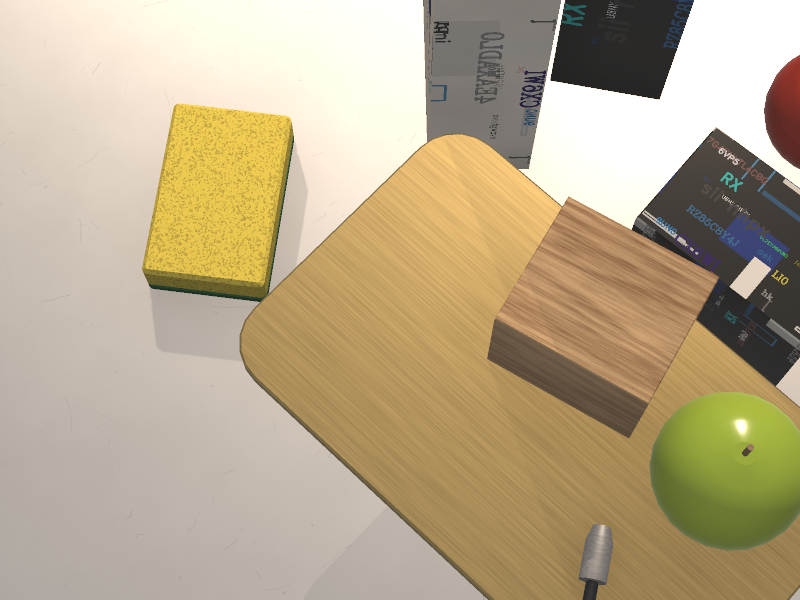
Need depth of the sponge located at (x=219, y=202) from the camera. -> Approximately 773 mm.
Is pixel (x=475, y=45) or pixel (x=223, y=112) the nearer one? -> Pixel (x=475, y=45).
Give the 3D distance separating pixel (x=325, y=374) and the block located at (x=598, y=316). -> Approximately 129 mm.
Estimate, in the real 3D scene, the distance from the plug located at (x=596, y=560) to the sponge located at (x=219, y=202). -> Approximately 267 mm.
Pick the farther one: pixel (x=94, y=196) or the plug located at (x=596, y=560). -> Pixel (x=94, y=196).
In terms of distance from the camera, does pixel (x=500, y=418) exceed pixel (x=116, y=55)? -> No.
